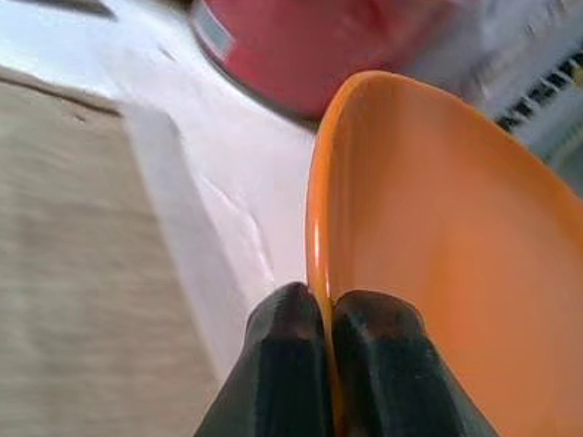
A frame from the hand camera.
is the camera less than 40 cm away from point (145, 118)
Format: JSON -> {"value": true}
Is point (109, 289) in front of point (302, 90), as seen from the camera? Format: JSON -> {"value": true}
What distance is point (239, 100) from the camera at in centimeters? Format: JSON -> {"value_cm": 28.4}
